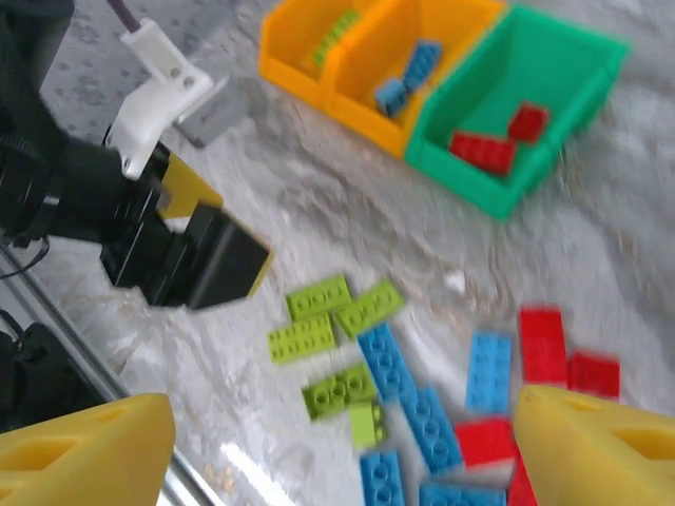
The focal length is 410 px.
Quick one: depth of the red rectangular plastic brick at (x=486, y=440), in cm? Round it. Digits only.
31

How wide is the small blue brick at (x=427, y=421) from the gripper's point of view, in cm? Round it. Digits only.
3

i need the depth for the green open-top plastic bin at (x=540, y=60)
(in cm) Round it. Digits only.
41

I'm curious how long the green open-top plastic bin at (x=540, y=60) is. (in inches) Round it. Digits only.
7

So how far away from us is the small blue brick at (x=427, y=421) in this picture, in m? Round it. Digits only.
0.33

